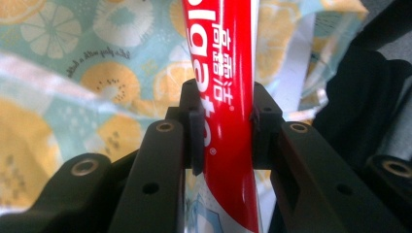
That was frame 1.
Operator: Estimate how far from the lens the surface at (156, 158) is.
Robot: approx. 6.4cm
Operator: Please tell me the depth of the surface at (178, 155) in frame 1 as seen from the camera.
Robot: approx. 6.6cm
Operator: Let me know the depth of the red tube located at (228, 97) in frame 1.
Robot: approx. 8.6cm
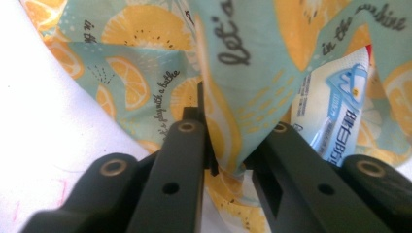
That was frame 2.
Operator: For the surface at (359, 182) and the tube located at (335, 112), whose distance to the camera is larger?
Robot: the tube located at (335, 112)
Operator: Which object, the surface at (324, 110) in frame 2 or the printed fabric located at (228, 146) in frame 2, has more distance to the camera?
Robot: the surface at (324, 110) in frame 2
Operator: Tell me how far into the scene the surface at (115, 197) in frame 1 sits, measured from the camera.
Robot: approx. 6.4cm
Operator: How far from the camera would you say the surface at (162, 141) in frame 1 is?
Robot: approx. 7.2cm
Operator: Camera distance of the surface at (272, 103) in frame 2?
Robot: approx. 6.4cm
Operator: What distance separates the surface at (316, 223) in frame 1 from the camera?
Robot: approx. 5.5cm
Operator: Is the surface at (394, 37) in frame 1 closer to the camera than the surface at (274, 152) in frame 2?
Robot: nope
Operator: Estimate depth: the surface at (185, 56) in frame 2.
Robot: approx. 12.4cm
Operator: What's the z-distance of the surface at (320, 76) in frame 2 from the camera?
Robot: approx. 11.0cm
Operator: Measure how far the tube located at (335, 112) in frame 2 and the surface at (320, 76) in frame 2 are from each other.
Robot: approx. 2.1cm
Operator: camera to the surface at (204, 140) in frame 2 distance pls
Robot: approx. 7.6cm
